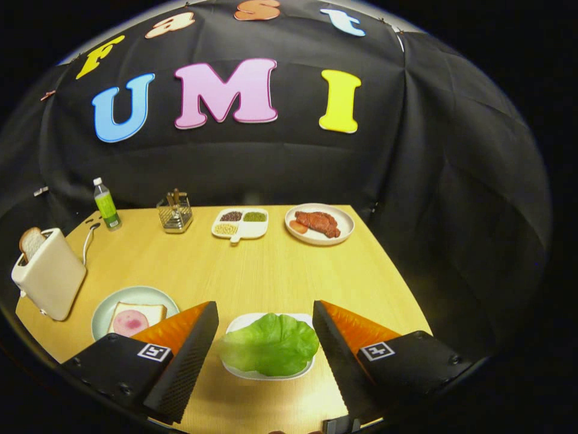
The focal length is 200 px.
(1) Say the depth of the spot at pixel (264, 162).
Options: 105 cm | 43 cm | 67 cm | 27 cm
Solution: 67 cm
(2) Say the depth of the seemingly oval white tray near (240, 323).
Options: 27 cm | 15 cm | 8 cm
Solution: 27 cm
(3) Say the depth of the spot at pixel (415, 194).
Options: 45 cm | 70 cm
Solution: 70 cm
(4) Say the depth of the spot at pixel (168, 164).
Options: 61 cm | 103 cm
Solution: 61 cm
